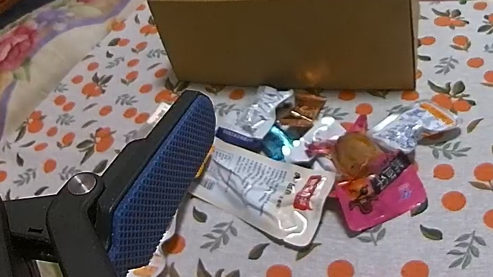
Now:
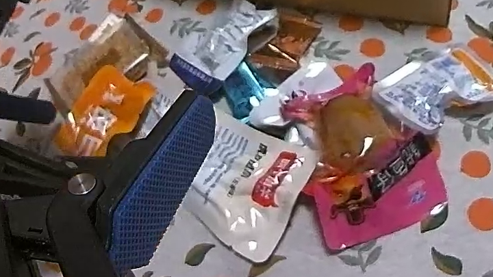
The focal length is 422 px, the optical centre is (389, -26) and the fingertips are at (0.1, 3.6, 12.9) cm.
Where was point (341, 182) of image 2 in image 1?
[353, 184]
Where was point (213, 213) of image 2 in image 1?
[268, 220]
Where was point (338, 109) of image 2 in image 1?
[346, 140]
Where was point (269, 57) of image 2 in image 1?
[292, 120]
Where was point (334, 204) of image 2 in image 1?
[350, 200]
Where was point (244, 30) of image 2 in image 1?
[271, 105]
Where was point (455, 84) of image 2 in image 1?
[423, 122]
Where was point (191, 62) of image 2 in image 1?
[234, 130]
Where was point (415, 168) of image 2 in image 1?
[402, 175]
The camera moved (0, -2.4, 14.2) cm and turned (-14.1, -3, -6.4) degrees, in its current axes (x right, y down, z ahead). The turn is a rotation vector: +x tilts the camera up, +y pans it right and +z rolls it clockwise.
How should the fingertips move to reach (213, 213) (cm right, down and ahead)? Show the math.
Match in image 1: (268, 220)
Lens distortion: noticeable, but triangulation still works here
With the camera's turn undone = (268, 220) rotated by (14.1, 3, 6.4) degrees = (284, 82)
Disparity in y = 82 − 213 = -131 px
Pixels from centre = 82 − (-26) = 108 px
Depth = (focal length × move down − pixels from centre × move ahead) ÷ disparity = (422 × (-2.4) − 108 × 14.2) ÷ (-131) = (-1012.8 − 1533.6) ÷ (-131) = -2546.4 ÷ (-131) = 19.4 cm
Right of the camera ≈ -9.8 cm
Down from the camera ≈ 13.4 cm
From the fingertips = (right, down, depth) − fingertips = (-9.8, 13.4, 19.4) − (0.1, 3.6, 12.9) = (-9.9, 9.8, 6.5) cm
Between the fingers? no
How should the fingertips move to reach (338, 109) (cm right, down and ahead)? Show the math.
Match in image 1: (346, 140)
Lens distortion: too large to triangulate
Depth by eye ≈ 23.4 cm
Right of the camera ≈ -3.0 cm
Down from the camera ≈ 7.8 cm
From the fingertips = (right, down, depth) − fingertips = (-3.0, 7.8, 23.4) − (0.1, 3.6, 12.9) = (-3.1, 4.2, 10.5) cm
Between the fingers? no
